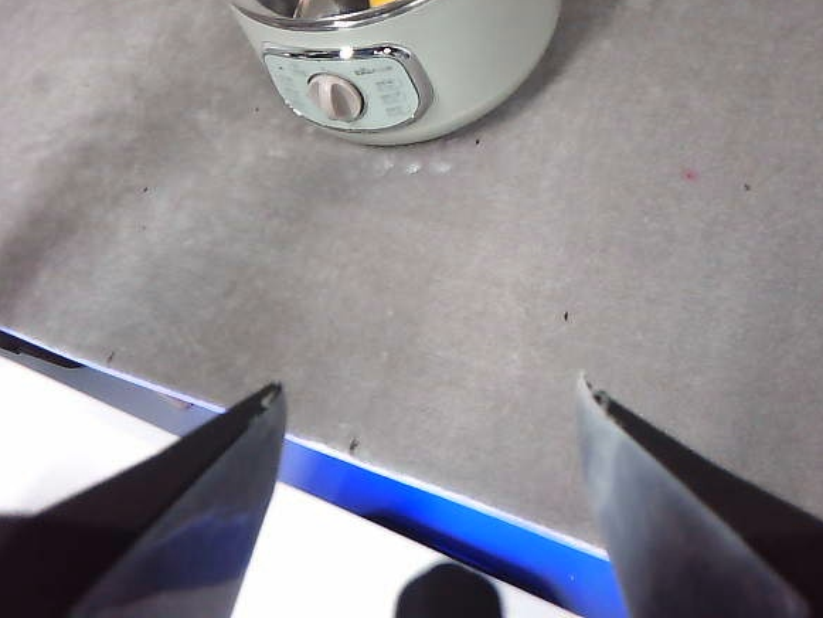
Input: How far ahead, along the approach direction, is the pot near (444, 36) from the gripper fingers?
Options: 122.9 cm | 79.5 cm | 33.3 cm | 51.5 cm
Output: 33.3 cm
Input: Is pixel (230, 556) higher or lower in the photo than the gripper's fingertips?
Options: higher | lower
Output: lower
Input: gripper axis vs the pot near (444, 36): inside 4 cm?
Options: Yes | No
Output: No
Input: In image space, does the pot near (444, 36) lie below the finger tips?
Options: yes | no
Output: no
